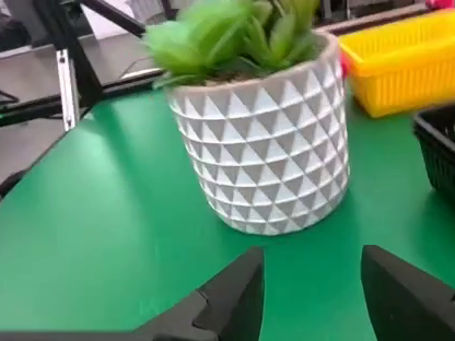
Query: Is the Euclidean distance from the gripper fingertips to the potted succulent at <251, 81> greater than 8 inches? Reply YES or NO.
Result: NO
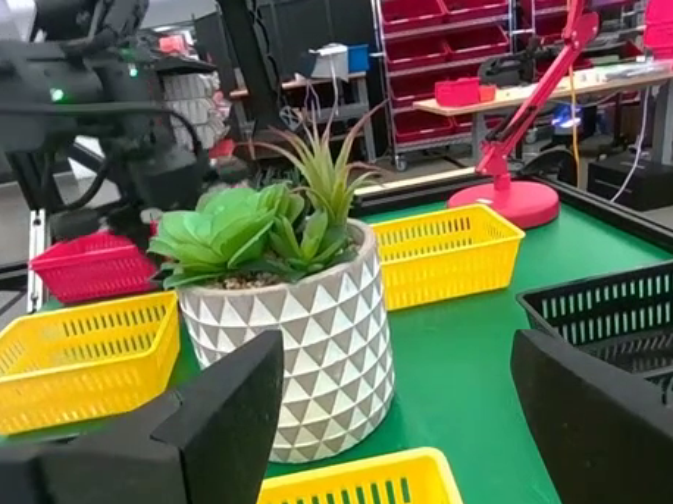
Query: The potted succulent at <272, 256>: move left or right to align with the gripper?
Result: Right
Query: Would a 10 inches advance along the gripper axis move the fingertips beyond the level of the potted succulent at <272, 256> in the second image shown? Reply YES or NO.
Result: YES
